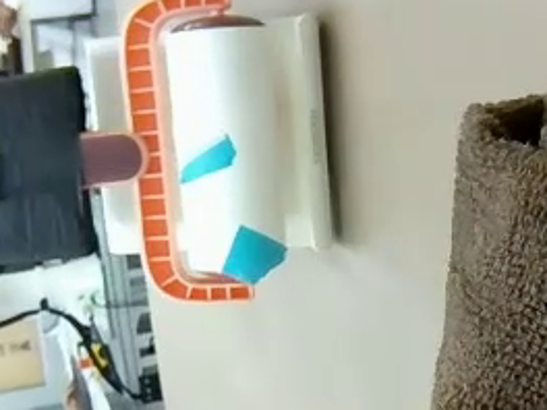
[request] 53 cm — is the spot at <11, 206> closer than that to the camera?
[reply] yes
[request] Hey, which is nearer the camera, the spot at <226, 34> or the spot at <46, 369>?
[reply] the spot at <226, 34>
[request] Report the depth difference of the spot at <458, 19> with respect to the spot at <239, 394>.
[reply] about -29.9 cm
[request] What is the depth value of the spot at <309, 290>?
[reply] about 38.3 cm
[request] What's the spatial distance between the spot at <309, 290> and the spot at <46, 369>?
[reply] about 284.7 cm
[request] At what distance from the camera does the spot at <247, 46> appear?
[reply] about 30.1 cm
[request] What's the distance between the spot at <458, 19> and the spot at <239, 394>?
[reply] about 36.8 cm
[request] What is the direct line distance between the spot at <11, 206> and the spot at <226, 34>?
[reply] about 11.7 cm
